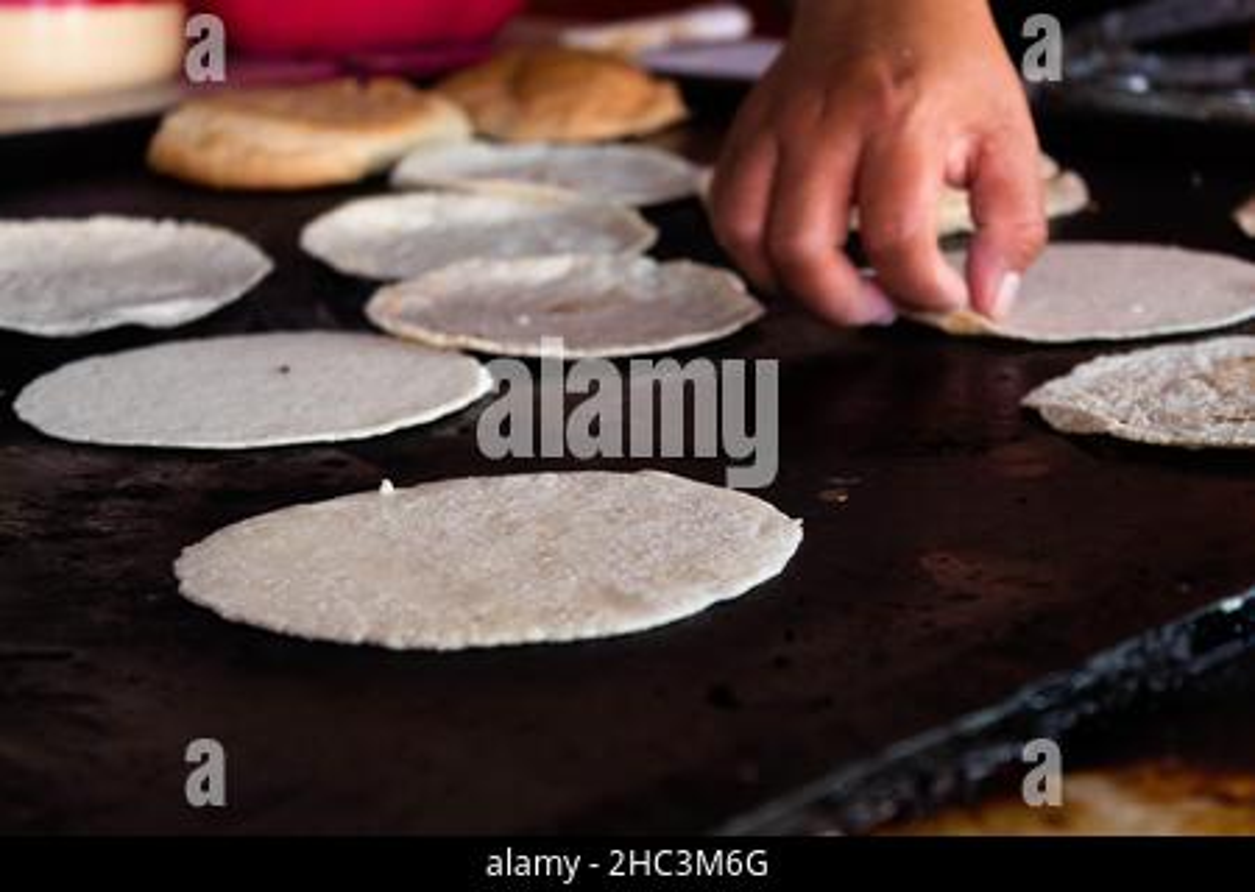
| the uncooked tortilla dough disc at 489,561 size along longest axis (centimetres) | 15 |
| the uncooked tortilla dough disc at 489,561 depth (from camera) (centimetres) | 78 |
